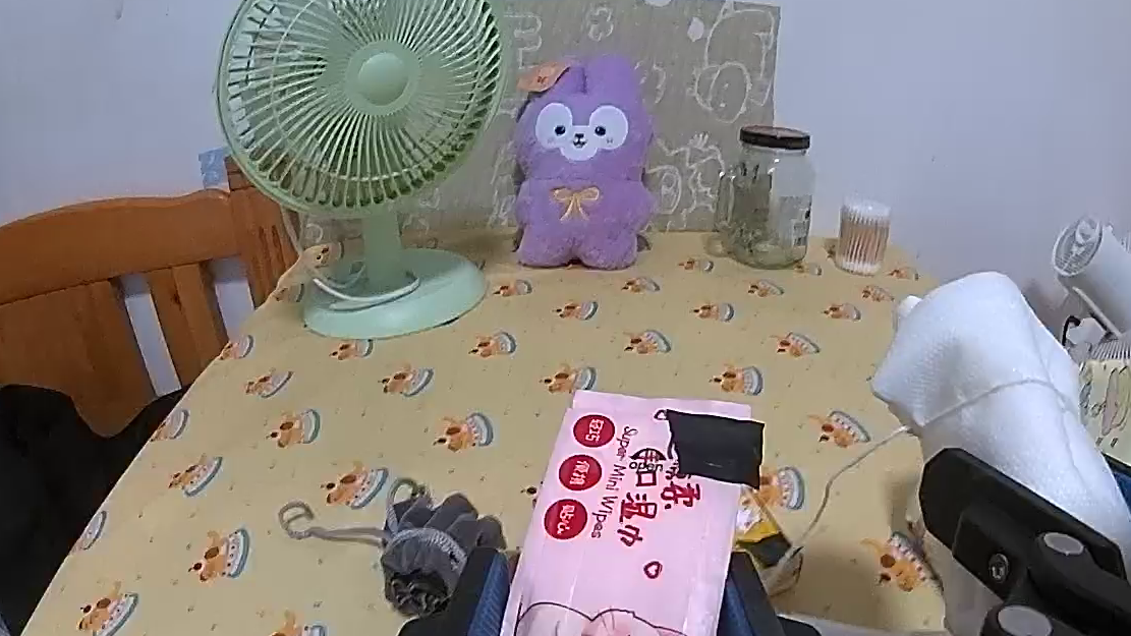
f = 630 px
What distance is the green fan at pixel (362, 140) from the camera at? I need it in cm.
Maybe 37.7 centimeters.
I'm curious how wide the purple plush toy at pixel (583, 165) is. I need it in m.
That'd be about 0.130 meters.
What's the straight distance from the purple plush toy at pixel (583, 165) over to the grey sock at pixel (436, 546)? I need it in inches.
About 17.2 inches.
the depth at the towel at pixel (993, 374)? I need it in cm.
11.3 centimeters, roughly.
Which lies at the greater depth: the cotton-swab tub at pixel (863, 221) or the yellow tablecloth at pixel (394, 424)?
The cotton-swab tub is deeper.
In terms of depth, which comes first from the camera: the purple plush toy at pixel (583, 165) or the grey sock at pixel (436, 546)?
The grey sock, it seems.
